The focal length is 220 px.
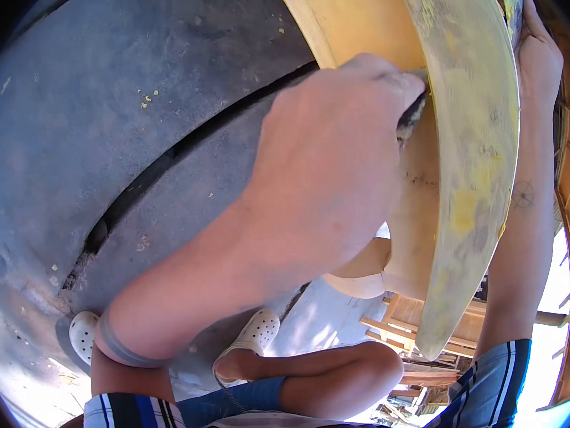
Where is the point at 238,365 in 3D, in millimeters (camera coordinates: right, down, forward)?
(-120, 376, 447)

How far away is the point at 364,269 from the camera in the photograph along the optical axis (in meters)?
0.364

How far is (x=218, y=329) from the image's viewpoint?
0.506m

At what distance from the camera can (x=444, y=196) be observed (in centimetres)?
13.2

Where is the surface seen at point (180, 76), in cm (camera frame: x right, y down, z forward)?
(-22.6, -29.6, 36.3)

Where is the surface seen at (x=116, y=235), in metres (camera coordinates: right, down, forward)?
(-0.312, 0.035, 0.317)

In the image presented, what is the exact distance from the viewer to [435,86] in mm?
89

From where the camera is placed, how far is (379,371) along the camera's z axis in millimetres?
298

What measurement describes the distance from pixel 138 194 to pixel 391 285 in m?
0.593

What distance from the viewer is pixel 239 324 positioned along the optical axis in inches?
21.54

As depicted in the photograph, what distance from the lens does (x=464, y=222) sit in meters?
0.125

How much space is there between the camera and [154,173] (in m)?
0.482

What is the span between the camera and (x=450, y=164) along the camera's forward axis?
0.370 feet

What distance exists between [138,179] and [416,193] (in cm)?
56.7

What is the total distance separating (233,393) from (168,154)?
1.935 ft
